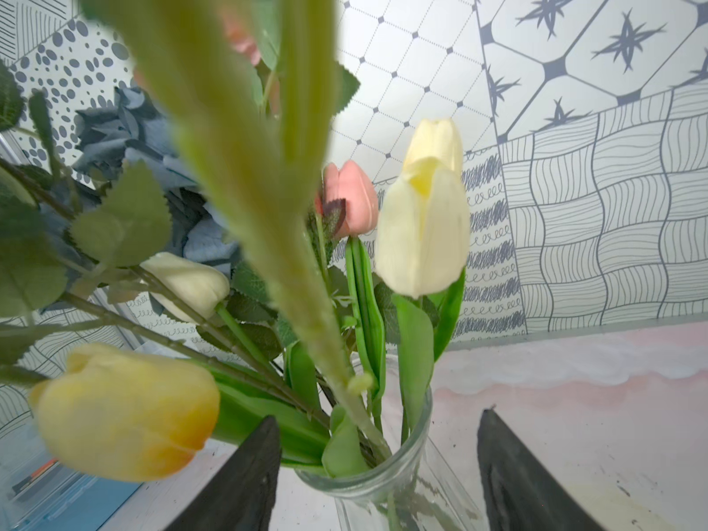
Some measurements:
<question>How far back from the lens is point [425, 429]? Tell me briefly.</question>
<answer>6.4 inches from the camera.</answer>
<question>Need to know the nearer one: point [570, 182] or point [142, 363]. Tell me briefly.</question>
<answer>Point [142, 363], by the look of it.</answer>
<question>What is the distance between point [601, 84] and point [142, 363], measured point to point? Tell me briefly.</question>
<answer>Around 17.8 inches, point to point.</answer>
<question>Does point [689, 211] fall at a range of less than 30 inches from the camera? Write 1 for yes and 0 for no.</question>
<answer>1</answer>
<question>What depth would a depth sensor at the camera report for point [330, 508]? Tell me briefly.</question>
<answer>About 12.9 inches from the camera.</answer>
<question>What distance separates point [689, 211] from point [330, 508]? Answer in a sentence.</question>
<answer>I get 20.7 inches.</answer>
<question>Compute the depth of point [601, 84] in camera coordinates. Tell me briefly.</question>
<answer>12.1 inches or so.</answer>
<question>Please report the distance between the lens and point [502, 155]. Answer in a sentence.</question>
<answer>The camera is 14.3 inches from point [502, 155].</answer>
